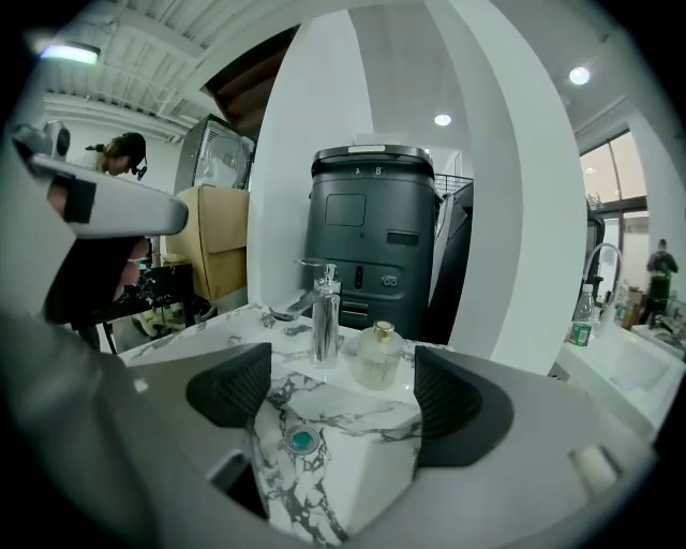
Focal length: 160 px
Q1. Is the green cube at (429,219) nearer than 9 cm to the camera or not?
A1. I can't spot any green cube.

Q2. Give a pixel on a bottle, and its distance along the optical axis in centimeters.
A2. (378,357), 19.9 cm

